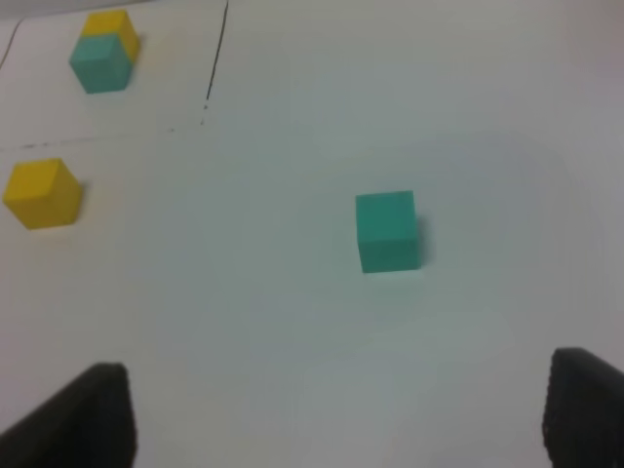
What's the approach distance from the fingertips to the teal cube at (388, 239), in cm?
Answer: Estimated 25.6 cm.
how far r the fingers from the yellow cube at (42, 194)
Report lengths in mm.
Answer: Roughly 405 mm.
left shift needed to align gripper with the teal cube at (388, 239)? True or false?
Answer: false
